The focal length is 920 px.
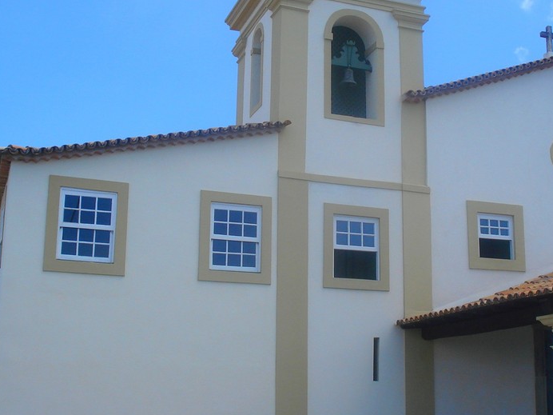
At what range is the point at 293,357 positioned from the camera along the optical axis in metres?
16.0

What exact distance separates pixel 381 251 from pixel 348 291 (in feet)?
3.34

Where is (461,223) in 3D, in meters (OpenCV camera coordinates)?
(3.61, 0.31, 17.72)

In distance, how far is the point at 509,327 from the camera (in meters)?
14.8

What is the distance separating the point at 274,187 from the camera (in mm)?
16562

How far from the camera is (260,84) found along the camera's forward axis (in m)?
19.6

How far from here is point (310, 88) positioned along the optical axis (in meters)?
17.5

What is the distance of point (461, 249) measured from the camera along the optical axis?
1763 cm

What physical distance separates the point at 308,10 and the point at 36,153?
19.9 feet

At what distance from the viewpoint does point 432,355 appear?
16.8 m

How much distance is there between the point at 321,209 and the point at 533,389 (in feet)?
17.6

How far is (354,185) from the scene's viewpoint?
17120 millimetres

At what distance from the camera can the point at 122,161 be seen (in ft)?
50.9

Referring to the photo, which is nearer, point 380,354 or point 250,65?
point 380,354

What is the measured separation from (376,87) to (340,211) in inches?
108

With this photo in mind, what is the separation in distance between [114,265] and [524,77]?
936 centimetres

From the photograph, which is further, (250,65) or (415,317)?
(250,65)

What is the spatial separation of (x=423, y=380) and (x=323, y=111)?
5.33 m

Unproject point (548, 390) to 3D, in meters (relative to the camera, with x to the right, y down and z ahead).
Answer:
(4.97, 3.34, 16.57)

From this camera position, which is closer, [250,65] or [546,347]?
[546,347]

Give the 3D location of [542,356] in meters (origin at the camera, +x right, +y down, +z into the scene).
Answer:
(4.90, 2.74, 16.74)
